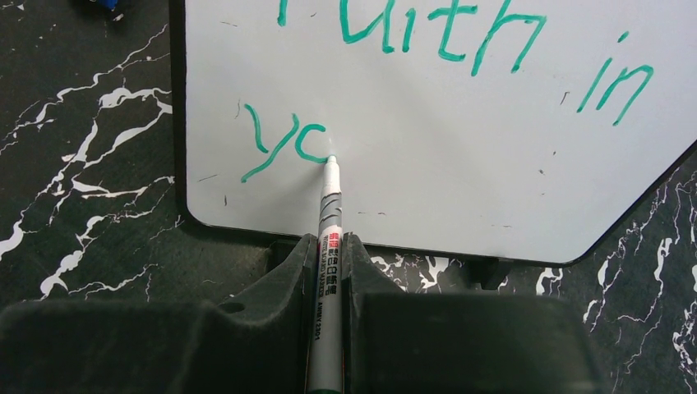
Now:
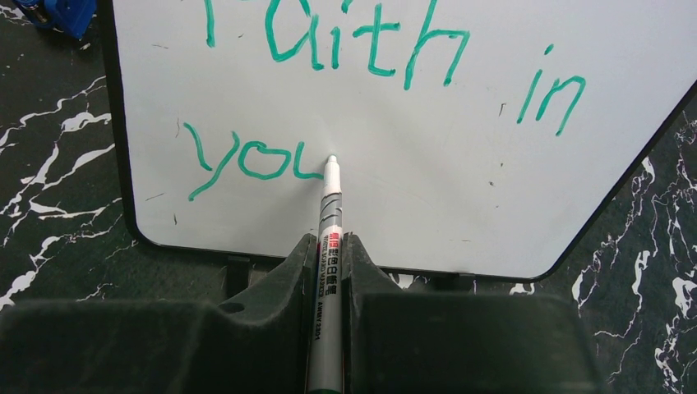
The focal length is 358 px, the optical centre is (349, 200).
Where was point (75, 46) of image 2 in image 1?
[108, 17]
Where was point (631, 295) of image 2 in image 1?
[653, 281]
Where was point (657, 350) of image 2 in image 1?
[675, 334]
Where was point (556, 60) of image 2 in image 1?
[628, 48]
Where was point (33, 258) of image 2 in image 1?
[79, 237]
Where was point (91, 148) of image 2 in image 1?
[130, 126]
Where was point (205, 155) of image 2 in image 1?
[263, 137]
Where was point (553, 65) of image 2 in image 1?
[624, 53]
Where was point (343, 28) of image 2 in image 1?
[420, 10]
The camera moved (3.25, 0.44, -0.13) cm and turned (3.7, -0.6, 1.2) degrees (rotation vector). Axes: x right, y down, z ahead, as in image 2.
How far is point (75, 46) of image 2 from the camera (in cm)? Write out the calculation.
Match in image 1: (108, 17)
Lens distortion: small
Without the rotation = (108, 17) rotated by (-3.7, 0.6, -1.2) degrees = (117, 51)
Shift in x = 117 - 75 = 42 px
Pixels from centre = 117 - 349 = -232 px
Depth = (focal length × move right - pixels from centre × move ahead) / shift = (358 × 3.25 - (-232) × (-0.13)) / 42 = (1163.5 - 30.16) / 42 = 1133.34 / 42 = 27.0 cm
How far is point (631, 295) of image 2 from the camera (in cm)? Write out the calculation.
Match in image 1: (653, 281)
Lens distortion: small
Without the rotation = (653, 281) rotated by (-3.7, 0.6, -1.2) degrees = (667, 300)
Shift in x = 667 - 631 = 36 px
Pixels from centre = 667 - 349 = 318 px
Depth = (focal length × move right - pixels from centre × move ahead) / shift = (358 × 3.25 - 318 × (-0.13)) / 36 = (1163.5 - (-41.34)) / 36 = 1204.84 / 36 = 33.5 cm
